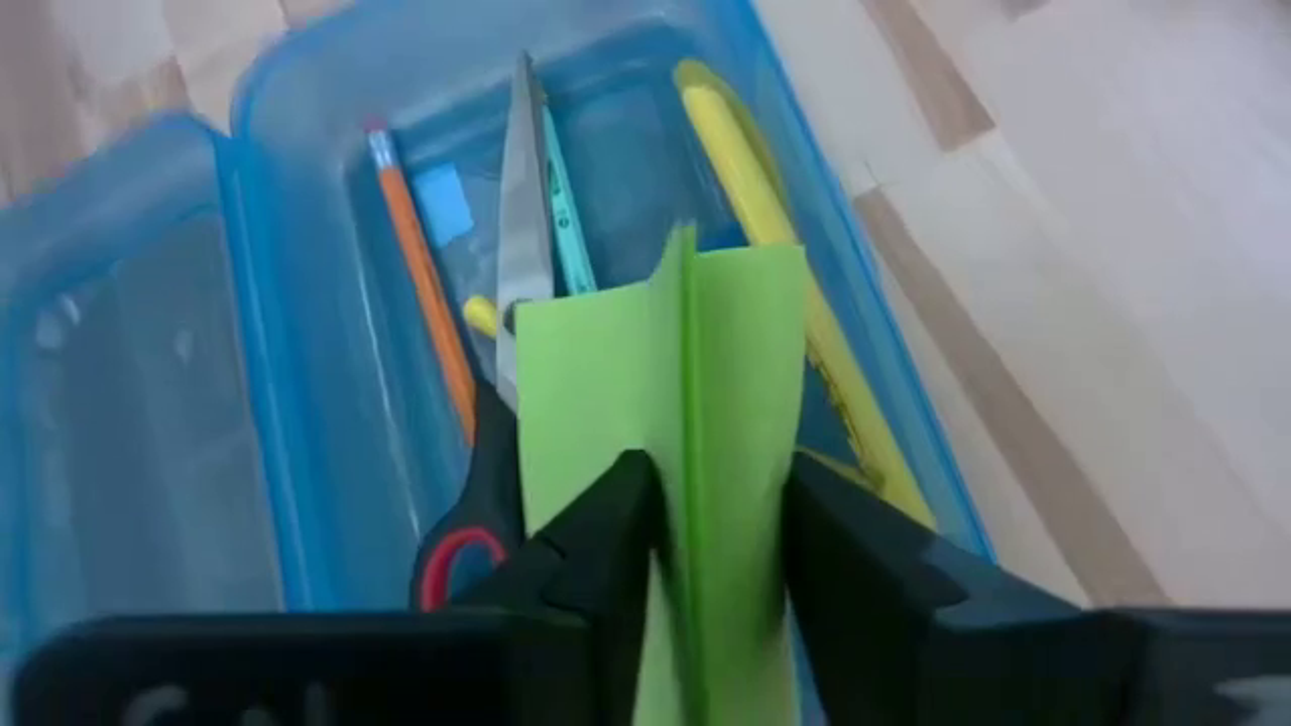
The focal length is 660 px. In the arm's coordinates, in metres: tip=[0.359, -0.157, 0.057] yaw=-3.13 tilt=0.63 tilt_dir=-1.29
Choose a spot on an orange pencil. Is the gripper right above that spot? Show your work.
Orange pencil: at (436, 313)
Where the gripper would land: (712, 482)
Error right in the image ≈ -0.086 m
Error up in the image ≈ 0.055 m
Image right, in the arm's axes = (cos(yaw), sin(yaw)) = (cos(-3.13), sin(-3.13)) = (-1.000, -0.012)
Image up, in the arm's axes = (-sin(yaw), cos(yaw)) = (0.012, -1.000)
Move = error right × image right + error up × image up = -0.086 × (-1.000, -0.012) + 0.055 × (0.012, -1.000) = (0.087, -0.054) m
Goal = tip + move = (0.359, -0.157) + (0.087, -0.054) = (0.446, -0.211) m
Distance to move = √(0.087² + (-0.054)²) = 0.102 m
Lined up (within 0.02 m)? 0.102 ≥ 0.02, so no
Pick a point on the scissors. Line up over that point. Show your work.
Scissors: at (481, 523)
Where the gripper would land: (712, 482)
Error right in the image ≈ -0.060 m
Error up in the image ≈ -0.005 m
Image right, in the arm's axes = (cos(yaw), sin(yaw)) = (cos(-3.13), sin(-3.13)) = (-1.000, -0.012)
Image up, in the arm's axes = (-sin(yaw), cos(yaw)) = (0.012, -1.000)
Move = error right × image right + error up × image up = -0.060 × (-1.000, -0.012) + (-0.005) × (0.012, -1.000) = (0.060, 0.006) m
Goal = tip + move = (0.359, -0.157) + (0.060, 0.006) = (0.419, -0.151) m
Distance to move = √(0.060² + 0.006²) = 0.060 m
Already lined up (within 0.02 m)? 0.060 ≥ 0.02, so no
